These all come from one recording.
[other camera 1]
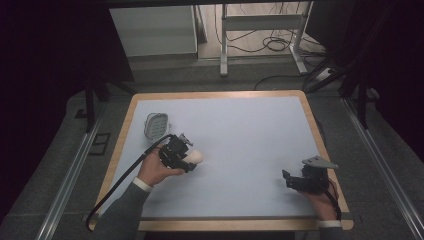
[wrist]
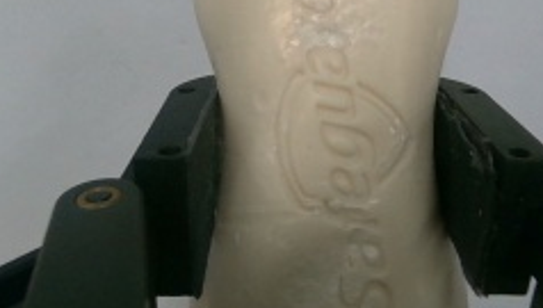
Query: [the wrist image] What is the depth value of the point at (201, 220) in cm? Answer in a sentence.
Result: It's 8.5 cm away.
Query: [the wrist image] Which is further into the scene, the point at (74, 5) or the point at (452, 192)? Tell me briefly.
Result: Farther: the point at (74, 5)
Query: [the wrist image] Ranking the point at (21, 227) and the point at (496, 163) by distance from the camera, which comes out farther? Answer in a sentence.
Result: I'd go with the point at (21, 227).
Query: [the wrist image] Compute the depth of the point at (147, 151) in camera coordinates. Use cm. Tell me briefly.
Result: Around 7.9 cm.
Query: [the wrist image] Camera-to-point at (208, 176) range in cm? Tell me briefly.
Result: 8.9 cm.
